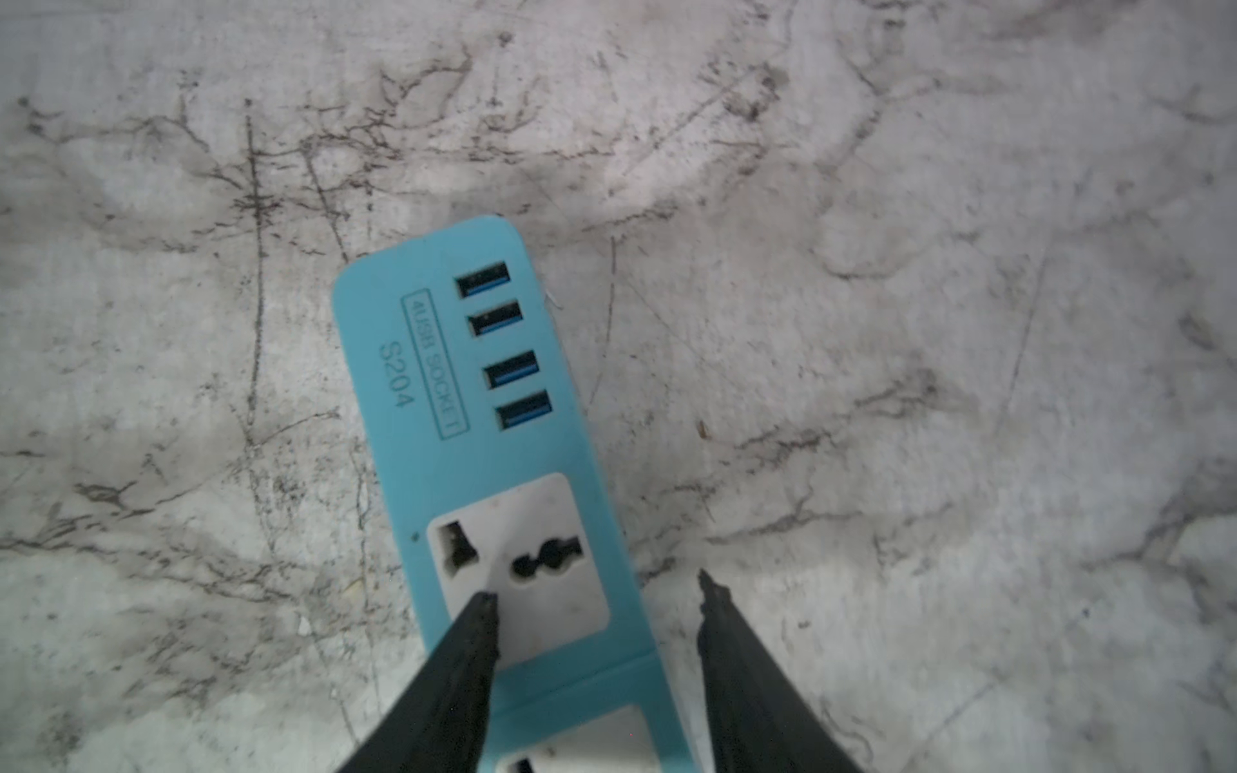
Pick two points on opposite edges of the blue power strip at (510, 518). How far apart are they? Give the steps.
Actual size ≈ 4.5 cm
Opposite edges: (400, 553), (605, 489)
Size in the image = √((605 - 400)² + (553 - 489)²) = 215 px
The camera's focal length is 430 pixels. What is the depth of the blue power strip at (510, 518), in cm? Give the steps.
Distance from the camera = focal length · actual size / size in the image = 430 · 4.5 / 215 = 9.0 cm
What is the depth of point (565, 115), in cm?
14.2
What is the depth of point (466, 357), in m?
0.096
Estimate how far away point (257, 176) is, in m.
0.137
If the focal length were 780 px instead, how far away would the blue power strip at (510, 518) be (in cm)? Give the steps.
Distance from the camera = focal length · actual size / size in the image = 780 · 4.5 / 215 = 16.3 cm
